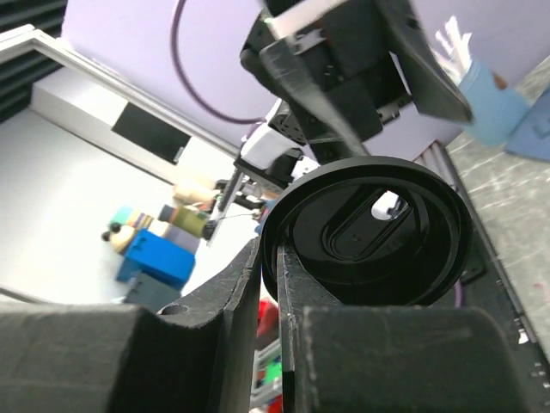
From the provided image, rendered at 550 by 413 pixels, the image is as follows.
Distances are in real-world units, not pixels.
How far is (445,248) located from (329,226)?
0.170ft

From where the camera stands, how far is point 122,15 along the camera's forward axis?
0.687 meters

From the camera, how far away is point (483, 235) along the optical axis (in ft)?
1.886

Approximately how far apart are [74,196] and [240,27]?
2.535 meters

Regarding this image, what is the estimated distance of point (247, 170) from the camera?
2.025 ft

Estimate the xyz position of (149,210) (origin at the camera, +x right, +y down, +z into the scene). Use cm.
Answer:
(-114.0, 4.8, 289.9)

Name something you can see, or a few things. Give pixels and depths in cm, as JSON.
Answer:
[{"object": "lid", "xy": [369, 232], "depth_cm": 15.6}]

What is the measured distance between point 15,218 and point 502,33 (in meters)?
2.921

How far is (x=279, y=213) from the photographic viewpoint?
13.4cm

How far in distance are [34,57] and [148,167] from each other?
1.205 meters

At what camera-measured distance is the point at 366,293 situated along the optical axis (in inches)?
6.65

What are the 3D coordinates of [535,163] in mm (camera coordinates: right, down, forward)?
(422, -69, 555)

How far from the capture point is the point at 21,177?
8.336 feet

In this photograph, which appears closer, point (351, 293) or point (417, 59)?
point (351, 293)

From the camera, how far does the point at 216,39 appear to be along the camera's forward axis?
704mm

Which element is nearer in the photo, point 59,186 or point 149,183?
point 59,186

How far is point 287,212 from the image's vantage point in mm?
134

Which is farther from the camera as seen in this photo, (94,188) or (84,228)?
(94,188)
